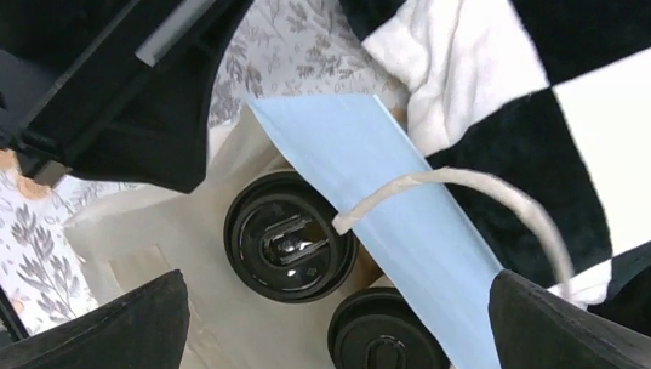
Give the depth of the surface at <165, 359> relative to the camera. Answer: Looks like 12.8 centimetres.
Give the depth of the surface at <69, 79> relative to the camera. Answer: Looks like 14.3 centimetres.
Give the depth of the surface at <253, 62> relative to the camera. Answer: Looks like 52.4 centimetres.
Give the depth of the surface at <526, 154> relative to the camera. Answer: Looks like 41.4 centimetres.
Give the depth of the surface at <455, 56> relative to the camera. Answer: Looks like 44.3 centimetres.
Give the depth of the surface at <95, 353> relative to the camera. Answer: Looks like 9.3 centimetres.
